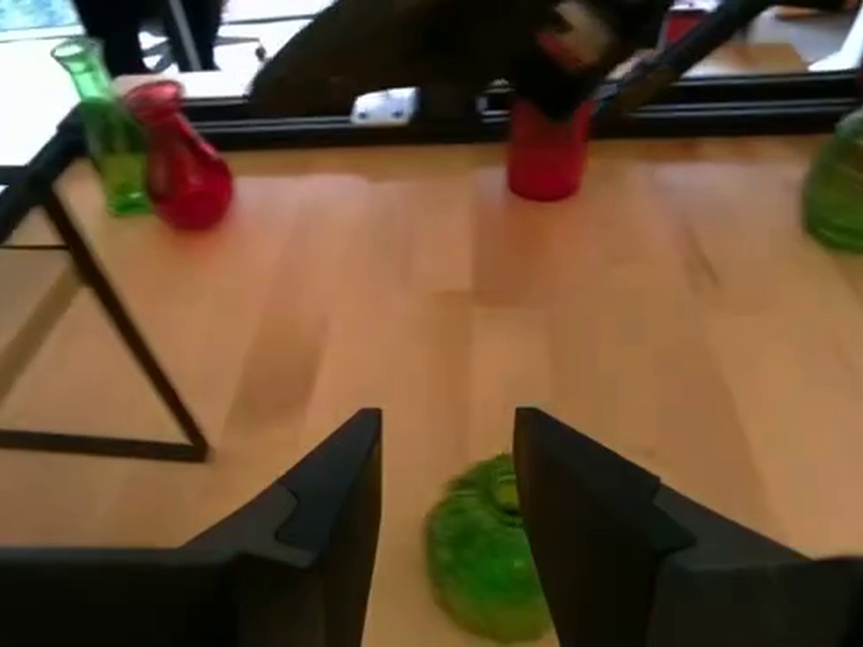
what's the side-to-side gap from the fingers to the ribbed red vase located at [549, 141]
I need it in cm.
10.1 cm right
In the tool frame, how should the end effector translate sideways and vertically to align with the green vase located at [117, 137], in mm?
227 mm left and 42 mm up
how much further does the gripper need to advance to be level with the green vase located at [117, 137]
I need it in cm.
38.1 cm
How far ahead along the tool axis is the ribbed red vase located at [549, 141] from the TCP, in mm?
339 mm
